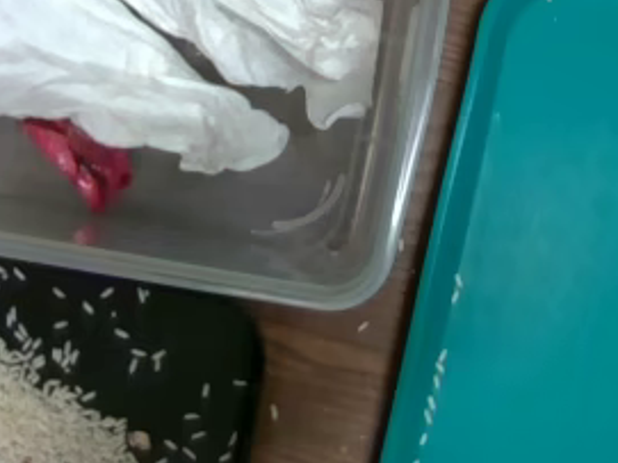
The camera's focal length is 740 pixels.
### Under 17 inches from the camera, the surface at 247,156?
Yes.

### Roughly how far is the surface at 231,368 from the surface at 122,404 in the actual scene? Tell me briefly.
Close to 2.0 inches.

### How far does the surface at 149,402 lie from the point of view of this shot? Tell me briefly.
It's roughly 13.4 inches from the lens.

### the depth at the surface at 304,199? Tell me briefly.
Somewhere near 13.1 inches.

### Can you estimate how far the surface at 304,199 is from the surface at 277,420? Tell me briefly.
Roughly 3.9 inches.

### Depth reading at the surface at 122,404? Tell me briefly.
Estimated at 13.4 inches.

### i need the depth for the surface at 231,368
Tell me briefly.
Roughly 13.3 inches.

